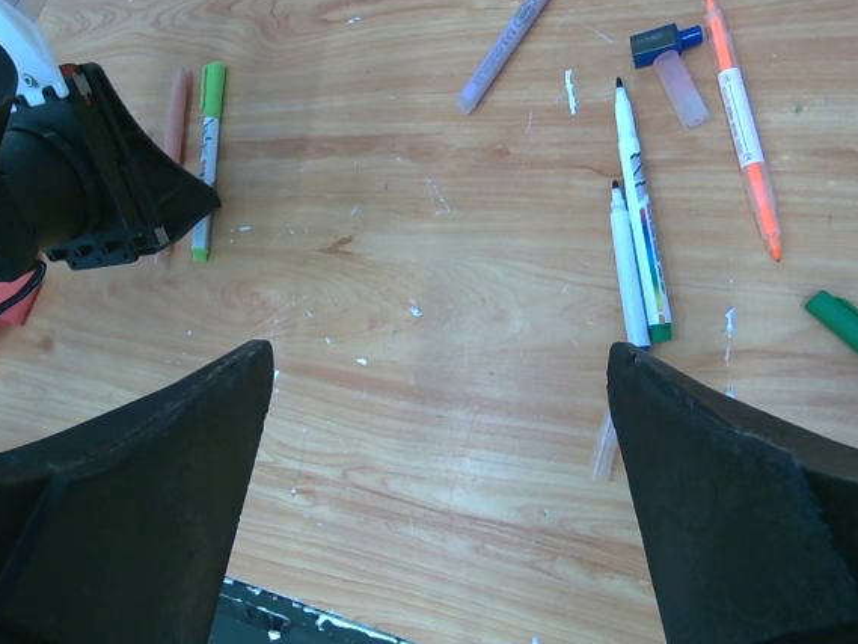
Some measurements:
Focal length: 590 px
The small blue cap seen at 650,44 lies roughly 8.8 inches from the fingertips.
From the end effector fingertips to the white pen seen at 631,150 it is 7.4 inches.
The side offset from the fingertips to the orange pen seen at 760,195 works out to 5.9 inches to the right.
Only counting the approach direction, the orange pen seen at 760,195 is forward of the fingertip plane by 4.6 inches.
